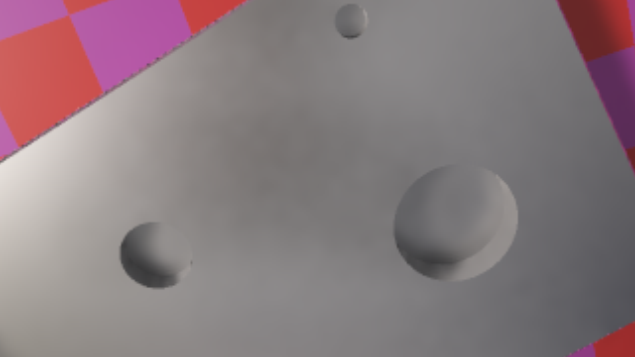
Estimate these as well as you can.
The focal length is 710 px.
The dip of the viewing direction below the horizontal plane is 74°.
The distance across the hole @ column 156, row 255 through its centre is 1.5 centimeters.
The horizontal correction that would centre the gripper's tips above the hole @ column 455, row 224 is 4.7 centimeters.
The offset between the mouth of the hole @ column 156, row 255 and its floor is 0.7 centimeters.
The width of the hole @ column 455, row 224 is 2.7 centimeters.
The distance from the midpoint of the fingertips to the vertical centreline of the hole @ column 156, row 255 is 2.9 centimeters.
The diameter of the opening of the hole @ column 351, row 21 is 0.6 centimeters.
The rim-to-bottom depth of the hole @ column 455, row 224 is 1.0 centimeters.
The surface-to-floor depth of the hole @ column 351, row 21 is 0.5 centimeters.
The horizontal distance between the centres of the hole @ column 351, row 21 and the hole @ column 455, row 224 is 4.8 centimeters.
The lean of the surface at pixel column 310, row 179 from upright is 90°.
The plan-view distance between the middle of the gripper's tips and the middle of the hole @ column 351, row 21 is 6.7 centimeters.
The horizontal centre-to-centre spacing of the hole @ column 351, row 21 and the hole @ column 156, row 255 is 6.3 centimeters.
